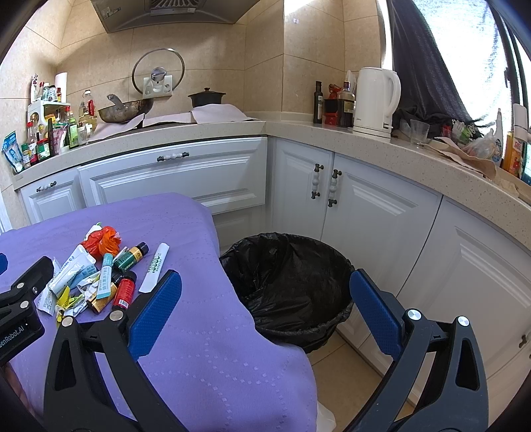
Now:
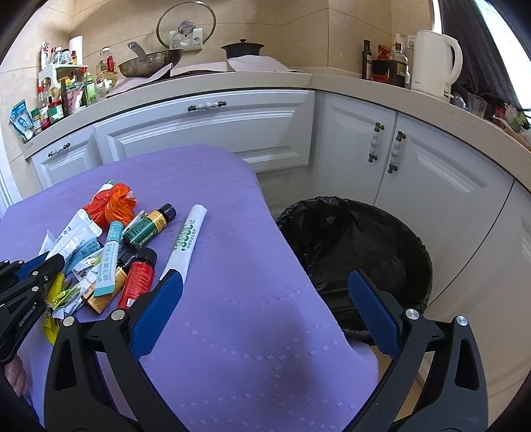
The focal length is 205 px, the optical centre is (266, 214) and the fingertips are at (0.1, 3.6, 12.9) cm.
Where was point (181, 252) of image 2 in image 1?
[152, 274]
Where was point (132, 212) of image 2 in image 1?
[118, 247]
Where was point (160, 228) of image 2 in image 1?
[138, 258]
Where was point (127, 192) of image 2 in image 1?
[115, 233]
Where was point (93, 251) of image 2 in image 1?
[92, 273]
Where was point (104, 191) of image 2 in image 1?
[96, 231]
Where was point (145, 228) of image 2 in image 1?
[128, 258]
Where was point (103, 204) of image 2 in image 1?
[96, 241]
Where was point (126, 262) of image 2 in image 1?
[116, 279]
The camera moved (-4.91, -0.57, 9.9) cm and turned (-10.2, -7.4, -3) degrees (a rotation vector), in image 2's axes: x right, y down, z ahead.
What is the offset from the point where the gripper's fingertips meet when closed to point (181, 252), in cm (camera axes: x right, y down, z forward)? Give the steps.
Match in image 1: (152, 274)
Lens distortion: too large to triangulate
Depth ≈ 17.5 cm
Right of the camera ≈ -7.8 cm
Down from the camera ≈ 3.5 cm
Offset = (right, down, depth) − fingertips = (-7.8, 3.5, 17.5) − (0.1, 3.6, 12.9) = (-7.9, -0.1, 4.6) cm
Between the fingers? no
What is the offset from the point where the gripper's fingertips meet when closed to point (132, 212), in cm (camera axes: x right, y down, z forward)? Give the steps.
Match in image 1: (118, 247)
Lens distortion: too large to triangulate
Depth ≈ 20.4 cm
Right of the camera ≈ -15.7 cm
Down from the camera ≈ -0.2 cm
Offset = (right, down, depth) − fingertips = (-15.7, -0.2, 20.4) − (0.1, 3.6, 12.9) = (-15.8, -3.8, 7.5) cm
Between the fingers? no
